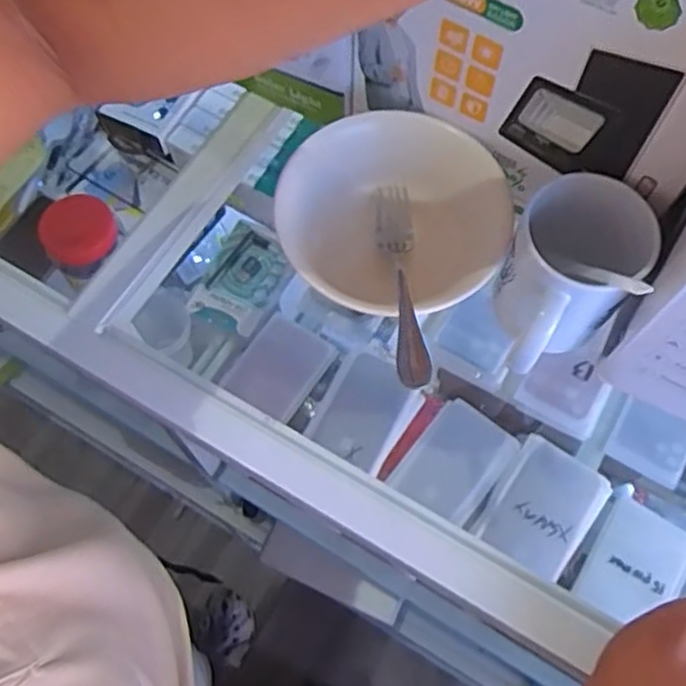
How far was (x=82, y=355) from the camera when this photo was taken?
0.48 meters

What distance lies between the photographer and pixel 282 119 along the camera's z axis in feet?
1.87

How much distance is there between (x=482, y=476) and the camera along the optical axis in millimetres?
695

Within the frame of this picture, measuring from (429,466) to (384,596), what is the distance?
405 millimetres

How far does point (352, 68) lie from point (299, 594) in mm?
1147

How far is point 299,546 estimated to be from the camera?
42.08 inches

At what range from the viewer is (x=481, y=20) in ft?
1.34

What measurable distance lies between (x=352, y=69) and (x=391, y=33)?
0.05 metres

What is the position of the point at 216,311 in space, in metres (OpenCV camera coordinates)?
(-0.138, -0.034, 0.761)

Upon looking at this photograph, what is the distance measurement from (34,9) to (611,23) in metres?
0.28

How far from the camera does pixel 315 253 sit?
47.7 cm

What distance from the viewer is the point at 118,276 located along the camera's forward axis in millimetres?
504

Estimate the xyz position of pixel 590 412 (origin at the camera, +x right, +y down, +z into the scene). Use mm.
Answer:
(255, 72, 716)

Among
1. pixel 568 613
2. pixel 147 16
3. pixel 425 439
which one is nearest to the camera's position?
pixel 147 16

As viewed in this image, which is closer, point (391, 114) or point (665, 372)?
point (665, 372)

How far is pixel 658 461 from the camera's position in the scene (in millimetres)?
708

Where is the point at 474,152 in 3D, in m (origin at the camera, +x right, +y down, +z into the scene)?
(0.092, -0.133, 0.486)

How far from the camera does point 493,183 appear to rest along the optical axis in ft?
1.55

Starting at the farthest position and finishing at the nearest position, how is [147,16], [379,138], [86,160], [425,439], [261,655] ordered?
[261,655]
[86,160]
[425,439]
[379,138]
[147,16]

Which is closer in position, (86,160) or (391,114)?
(391,114)

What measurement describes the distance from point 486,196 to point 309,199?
0.397ft

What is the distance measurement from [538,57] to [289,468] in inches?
11.53
